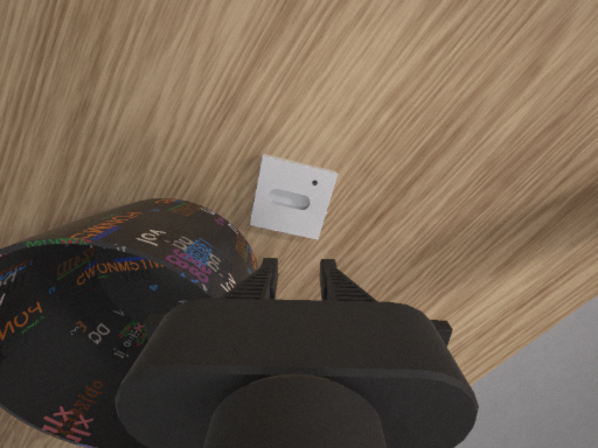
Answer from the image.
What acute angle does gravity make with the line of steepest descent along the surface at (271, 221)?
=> 90°.
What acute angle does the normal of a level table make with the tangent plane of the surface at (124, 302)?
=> 89°.
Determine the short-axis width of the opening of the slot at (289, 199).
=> 1.9 centimeters.
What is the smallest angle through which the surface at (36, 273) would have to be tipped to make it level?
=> 83°.
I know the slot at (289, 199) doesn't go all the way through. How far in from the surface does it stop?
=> 1.1 centimeters.
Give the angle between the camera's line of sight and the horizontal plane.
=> 67°.
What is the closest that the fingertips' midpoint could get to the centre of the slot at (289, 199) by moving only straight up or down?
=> 1.6 centimeters.
